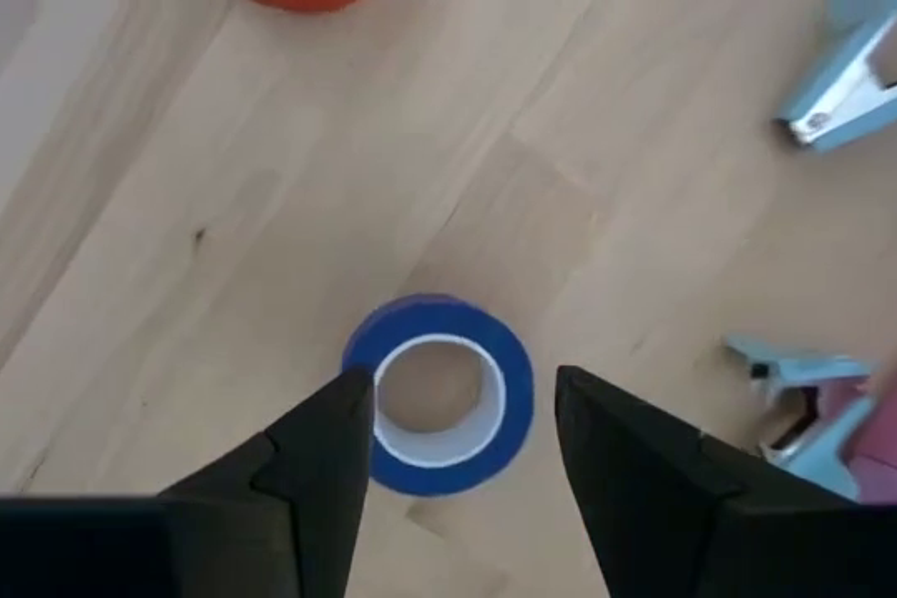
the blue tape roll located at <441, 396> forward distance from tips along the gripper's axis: 7 centimetres
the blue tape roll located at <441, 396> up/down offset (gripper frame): down 4 centimetres
